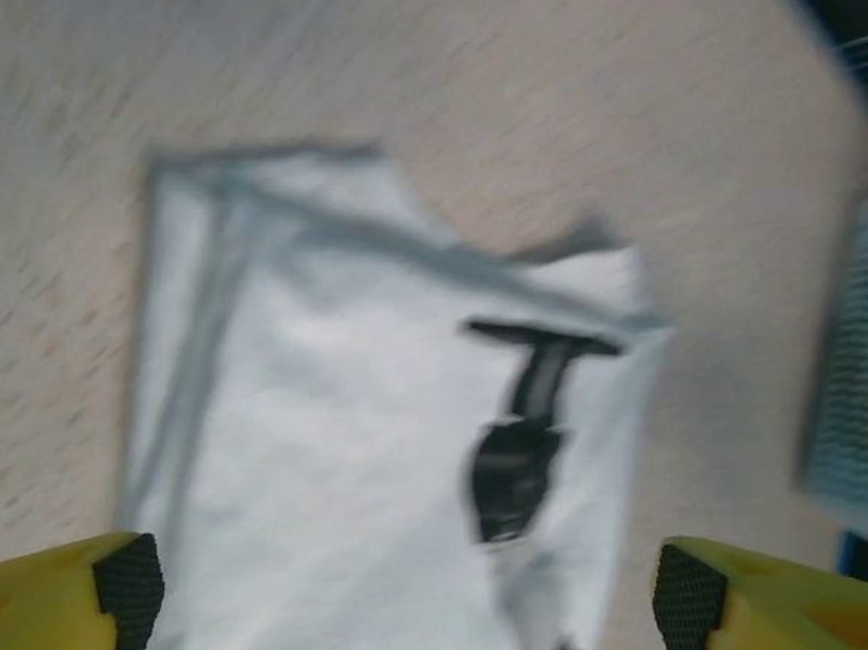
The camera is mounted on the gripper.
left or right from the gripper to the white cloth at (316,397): Left.
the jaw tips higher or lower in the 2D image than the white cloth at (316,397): Lower.
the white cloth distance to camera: 7.6 inches.
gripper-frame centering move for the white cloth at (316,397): Left: 1.1 inches, down: 1.1 inches.
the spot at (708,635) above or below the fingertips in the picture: Below.
